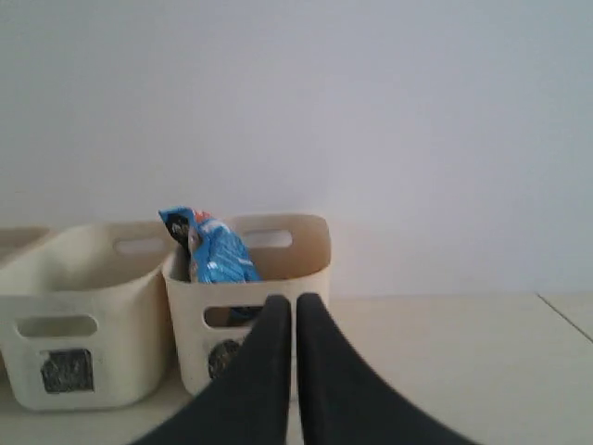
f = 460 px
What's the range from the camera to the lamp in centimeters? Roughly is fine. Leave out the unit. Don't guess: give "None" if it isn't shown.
None
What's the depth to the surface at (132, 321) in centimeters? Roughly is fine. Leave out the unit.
46
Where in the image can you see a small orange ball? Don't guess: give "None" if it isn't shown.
None
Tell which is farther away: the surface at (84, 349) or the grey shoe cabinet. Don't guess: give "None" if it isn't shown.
None
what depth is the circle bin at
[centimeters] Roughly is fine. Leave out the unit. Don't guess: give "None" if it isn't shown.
66
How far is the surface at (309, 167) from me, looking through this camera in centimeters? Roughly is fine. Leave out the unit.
65
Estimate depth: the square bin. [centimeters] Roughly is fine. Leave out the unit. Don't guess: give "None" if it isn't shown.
46
